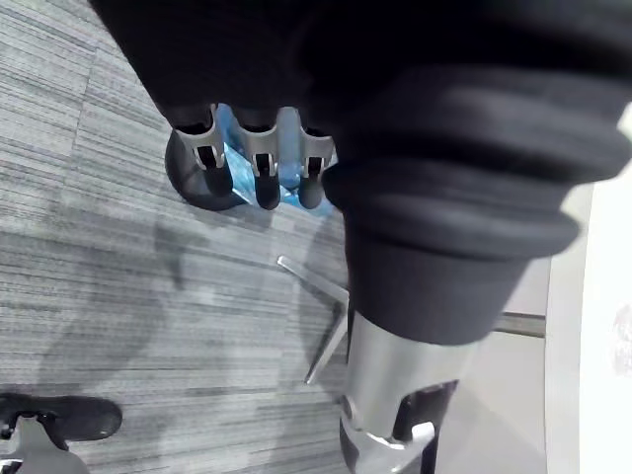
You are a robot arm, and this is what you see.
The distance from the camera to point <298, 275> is 70.0 centimeters.
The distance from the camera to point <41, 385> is 44.5 centimeters.
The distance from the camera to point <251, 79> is 7.2 centimeters.
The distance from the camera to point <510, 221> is 5.8 centimeters.
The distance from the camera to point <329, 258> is 75.7 centimeters.
